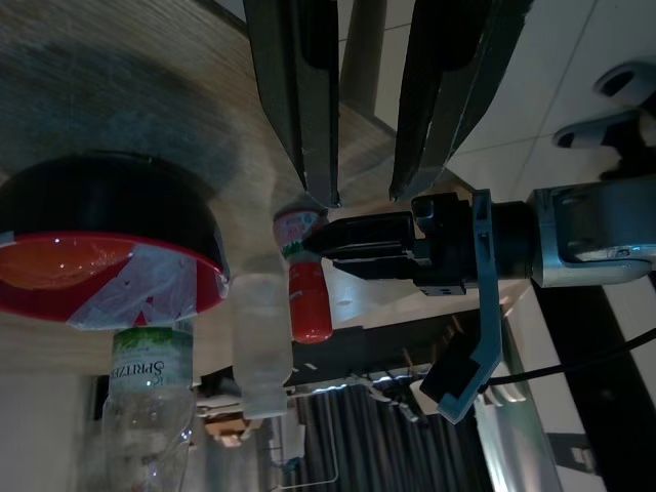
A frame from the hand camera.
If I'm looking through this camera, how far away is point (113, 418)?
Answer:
around 0.301m
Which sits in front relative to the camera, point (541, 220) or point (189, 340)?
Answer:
point (541, 220)
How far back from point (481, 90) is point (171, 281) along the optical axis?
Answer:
around 0.216m
